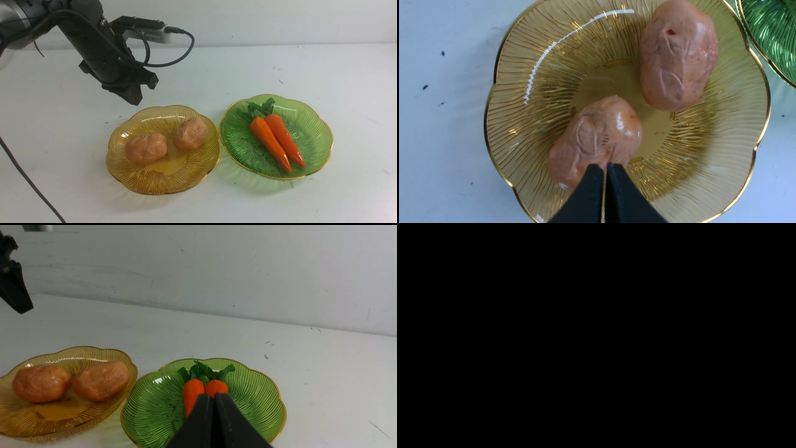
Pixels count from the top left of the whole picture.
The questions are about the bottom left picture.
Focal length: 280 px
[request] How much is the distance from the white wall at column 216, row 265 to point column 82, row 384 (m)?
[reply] 0.493 meters
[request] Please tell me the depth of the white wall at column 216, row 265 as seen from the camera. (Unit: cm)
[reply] 79.4 centimeters
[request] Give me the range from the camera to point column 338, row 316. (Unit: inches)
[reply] 29.9 inches
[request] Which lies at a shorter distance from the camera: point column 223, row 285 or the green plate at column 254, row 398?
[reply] The green plate at column 254, row 398
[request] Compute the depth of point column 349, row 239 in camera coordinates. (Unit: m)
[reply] 0.664 meters
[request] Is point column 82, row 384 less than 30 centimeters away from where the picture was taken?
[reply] No
